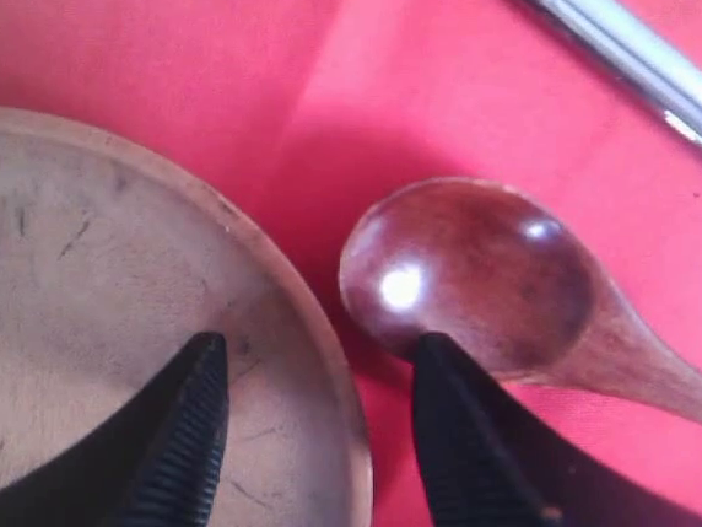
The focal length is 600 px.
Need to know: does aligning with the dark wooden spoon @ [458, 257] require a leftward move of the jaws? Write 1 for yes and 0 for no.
0
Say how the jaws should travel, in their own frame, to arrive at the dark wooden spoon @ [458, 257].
right 0.026 m, up 0.023 m, forward 0.006 m
